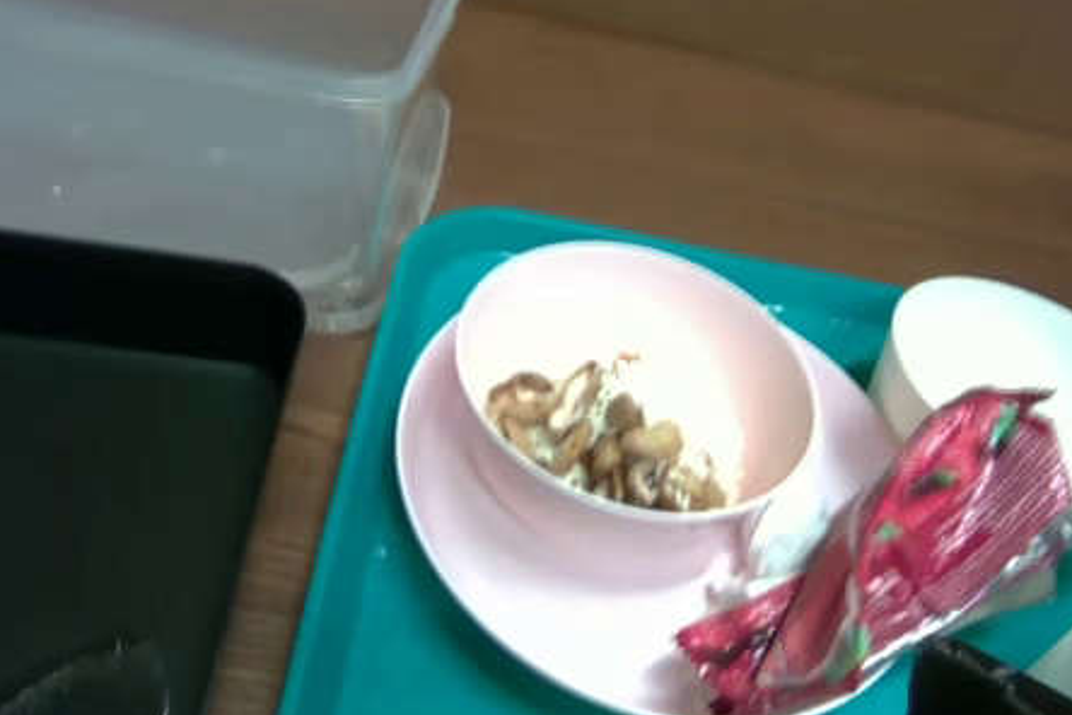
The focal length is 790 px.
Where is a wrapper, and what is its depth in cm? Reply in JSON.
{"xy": [947, 532], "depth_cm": 21.7}
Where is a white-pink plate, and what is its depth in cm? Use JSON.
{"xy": [580, 626], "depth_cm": 23.1}
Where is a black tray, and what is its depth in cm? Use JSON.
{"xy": [22, 385], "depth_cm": 26.0}
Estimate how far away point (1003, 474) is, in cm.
22.4
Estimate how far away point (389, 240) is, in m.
0.330
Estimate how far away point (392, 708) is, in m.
0.217
